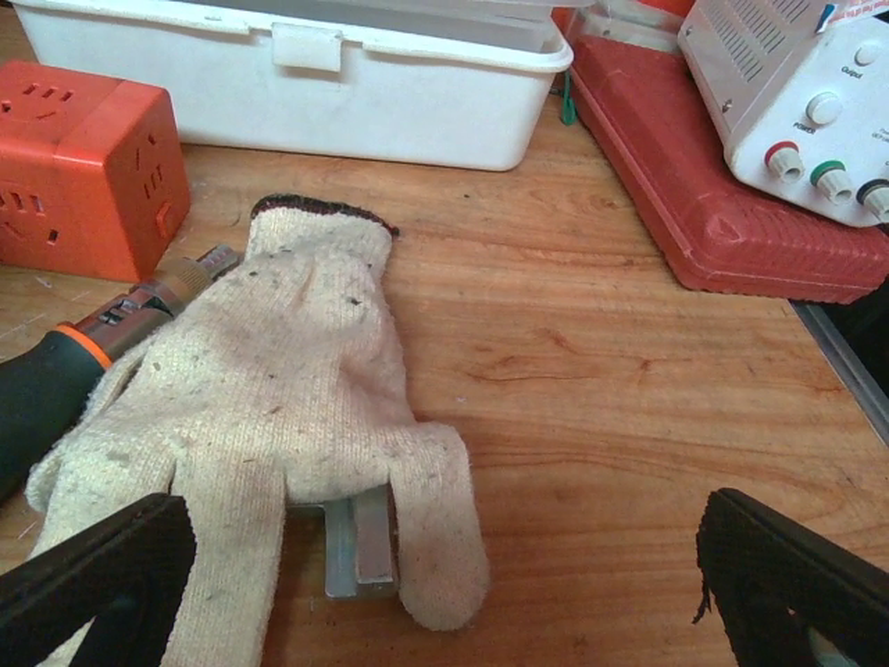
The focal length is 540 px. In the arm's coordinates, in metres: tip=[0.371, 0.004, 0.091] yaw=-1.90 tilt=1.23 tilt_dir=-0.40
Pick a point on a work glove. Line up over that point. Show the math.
Work glove: pixel (264, 402)
Where the gripper would land: (395, 635)
Error right in the image ≈ -0.044 m
Error up in the image ≈ 0.046 m
Image right, in the arm's axes = (cos(yaw), sin(yaw)) = (cos(-1.90), sin(-1.90)) = (-0.323, -0.946)
Image up, in the arm's axes = (-sin(yaw), cos(yaw)) = (0.946, -0.323)
Move = error right × image right + error up × image up = -0.044 × (-0.323, -0.946) + 0.046 × (0.946, -0.323) = (0.058, 0.027) m
Target = tip + move = (0.371, 0.004) + (0.058, 0.027) = (0.429, 0.031) m
Length of the move = √(0.058² + 0.027²) = 0.064 m
Lined up before the move (within 0.02 m)? 0.064 ≥ 0.02, so no
